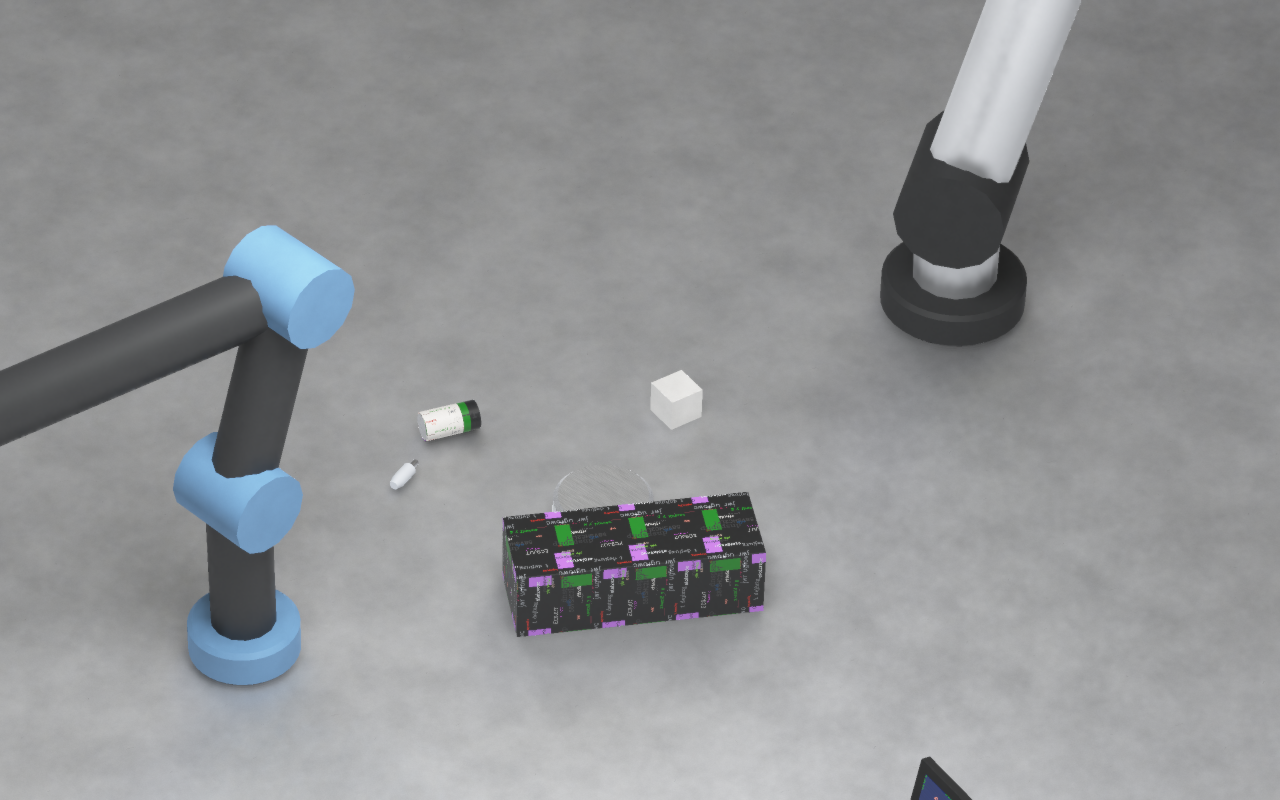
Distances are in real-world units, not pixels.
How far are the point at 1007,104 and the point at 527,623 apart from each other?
61.6cm

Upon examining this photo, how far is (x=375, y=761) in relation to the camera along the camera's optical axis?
3.801m

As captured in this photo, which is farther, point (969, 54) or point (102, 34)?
point (102, 34)

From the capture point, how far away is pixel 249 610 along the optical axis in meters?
3.834

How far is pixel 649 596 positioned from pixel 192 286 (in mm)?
595

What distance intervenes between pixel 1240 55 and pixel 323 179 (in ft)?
2.936

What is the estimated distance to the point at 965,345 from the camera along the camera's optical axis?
4209 millimetres

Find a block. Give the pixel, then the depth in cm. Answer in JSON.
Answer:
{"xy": [676, 399], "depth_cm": 410.0}

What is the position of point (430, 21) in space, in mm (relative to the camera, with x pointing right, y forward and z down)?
(-202, 4569, -364)

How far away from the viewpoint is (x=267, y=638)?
3.856 meters

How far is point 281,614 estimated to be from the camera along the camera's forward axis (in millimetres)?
3878

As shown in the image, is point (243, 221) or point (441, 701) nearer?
point (441, 701)

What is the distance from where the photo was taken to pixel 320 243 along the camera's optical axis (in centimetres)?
430.5

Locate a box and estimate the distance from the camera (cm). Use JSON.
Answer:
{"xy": [633, 564], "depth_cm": 388.7}

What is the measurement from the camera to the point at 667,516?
12.902 ft

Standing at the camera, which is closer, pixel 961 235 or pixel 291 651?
pixel 291 651

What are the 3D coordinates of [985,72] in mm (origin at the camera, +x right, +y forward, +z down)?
(294, 4047, -279)

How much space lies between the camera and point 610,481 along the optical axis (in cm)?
401.2

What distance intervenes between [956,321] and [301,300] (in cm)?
75.7
